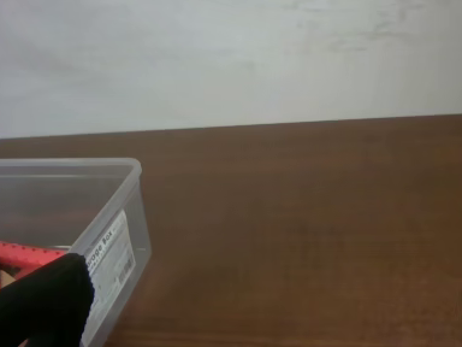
Query: Is the container seen at [33, 203] left or right of the gripper, and by how much?
Result: I'd say 9.4 inches to the left.
Query: Tell me the distance from the viewpoint to the container seen at [33, 203].
Result: Around 14.8 inches.
